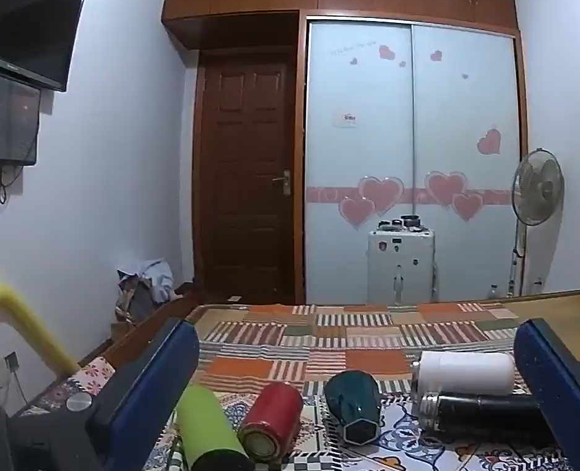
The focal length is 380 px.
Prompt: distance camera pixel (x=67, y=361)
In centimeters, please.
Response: Pixel (x=67, y=361) has a depth from the camera of 134.2 centimeters.

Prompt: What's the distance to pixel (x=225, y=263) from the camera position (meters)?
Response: Pixel (x=225, y=263) is at a depth of 3.105 meters.

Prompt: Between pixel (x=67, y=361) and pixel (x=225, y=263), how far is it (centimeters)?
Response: Pixel (x=225, y=263) and pixel (x=67, y=361) are 183.4 centimeters apart.

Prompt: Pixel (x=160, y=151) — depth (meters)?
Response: Pixel (x=160, y=151) lies at roughly 2.630 meters from the camera.

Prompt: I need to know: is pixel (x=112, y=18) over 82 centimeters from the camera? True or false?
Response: true

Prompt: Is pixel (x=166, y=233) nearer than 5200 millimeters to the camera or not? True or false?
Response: true

